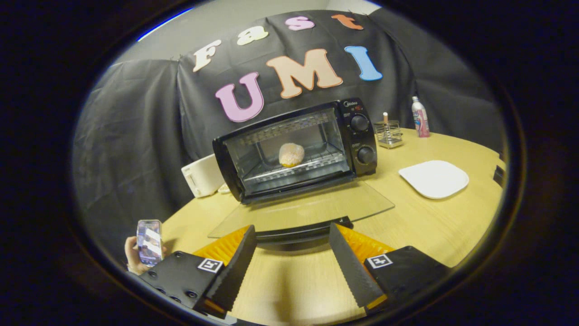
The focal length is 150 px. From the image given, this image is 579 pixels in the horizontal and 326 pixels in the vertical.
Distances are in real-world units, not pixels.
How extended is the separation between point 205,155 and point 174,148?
24.6cm

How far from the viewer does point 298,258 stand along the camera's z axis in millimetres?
157

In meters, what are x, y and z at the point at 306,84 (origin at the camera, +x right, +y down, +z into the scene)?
(0.073, -0.516, 0.667)

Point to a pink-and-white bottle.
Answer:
(420, 117)

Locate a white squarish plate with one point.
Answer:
(434, 178)

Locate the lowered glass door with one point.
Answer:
(301, 211)

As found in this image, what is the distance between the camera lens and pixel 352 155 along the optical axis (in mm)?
294

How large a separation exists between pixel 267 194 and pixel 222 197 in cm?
25.6

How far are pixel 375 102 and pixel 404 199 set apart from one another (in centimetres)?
72.8

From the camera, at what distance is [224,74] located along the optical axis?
2.255 ft

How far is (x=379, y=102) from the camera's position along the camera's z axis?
65.8 cm

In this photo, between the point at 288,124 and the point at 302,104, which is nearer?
the point at 288,124

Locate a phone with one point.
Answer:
[149, 241]

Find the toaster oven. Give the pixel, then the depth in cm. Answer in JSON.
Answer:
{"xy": [296, 150], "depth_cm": 33.2}

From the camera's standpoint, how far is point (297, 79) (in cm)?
66.0

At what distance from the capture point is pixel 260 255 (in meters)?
0.17

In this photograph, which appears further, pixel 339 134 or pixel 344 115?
pixel 339 134

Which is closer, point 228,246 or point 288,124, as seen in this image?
point 228,246

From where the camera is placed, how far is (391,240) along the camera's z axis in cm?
13.8

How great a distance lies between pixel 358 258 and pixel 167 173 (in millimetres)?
1081

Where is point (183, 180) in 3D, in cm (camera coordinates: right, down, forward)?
(-75.2, 9.1, 82.0)

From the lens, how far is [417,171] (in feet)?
0.79
